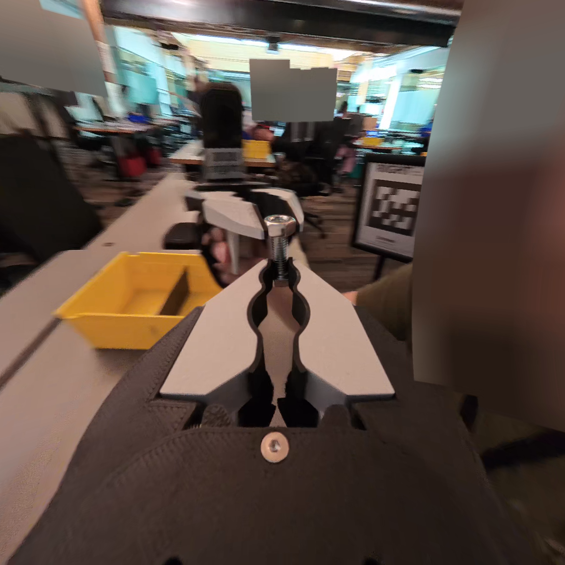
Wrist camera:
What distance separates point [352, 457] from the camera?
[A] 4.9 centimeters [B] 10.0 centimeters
[A]
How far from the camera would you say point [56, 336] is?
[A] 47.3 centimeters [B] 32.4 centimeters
[A]
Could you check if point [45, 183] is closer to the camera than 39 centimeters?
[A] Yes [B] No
[B]
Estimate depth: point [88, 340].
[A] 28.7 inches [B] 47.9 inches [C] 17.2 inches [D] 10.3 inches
[C]
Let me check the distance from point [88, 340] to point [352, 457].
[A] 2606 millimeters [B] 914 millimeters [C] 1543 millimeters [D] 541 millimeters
[D]
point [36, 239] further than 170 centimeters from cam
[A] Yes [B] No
[B]
